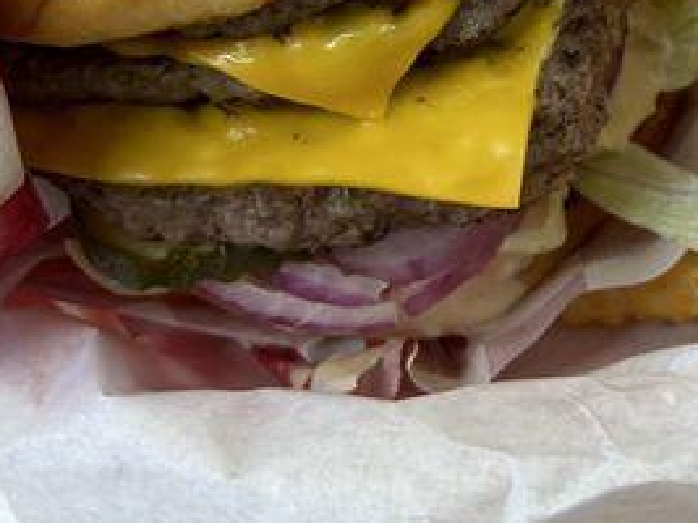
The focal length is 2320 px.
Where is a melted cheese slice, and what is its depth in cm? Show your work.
Location: (322, 147)
Endpoints: (24, 158), (531, 111)
Size in pixels = √((531 - 24)² + (158 - 111)²) = 509 px
True size ≈ 7.8 cm
Distance from the camera = focal length × true size / size in pixels = 2320 × 7.8 / 509 = 35.6 cm
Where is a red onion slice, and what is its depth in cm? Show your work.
Location: (299, 309)
Endpoints: (194, 291), (393, 328)
Size in pixels = √((393 - 194)² + (328 - 291)²) = 202 px
True size ≈ 3.3 cm
Distance from the camera = focal length × true size / size in pixels = 2320 × 3.3 / 202 = 37.9 cm
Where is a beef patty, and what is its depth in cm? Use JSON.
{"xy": [223, 90], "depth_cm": 35.2}
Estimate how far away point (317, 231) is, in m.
0.360
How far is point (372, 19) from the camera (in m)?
0.347
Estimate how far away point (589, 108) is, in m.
0.364
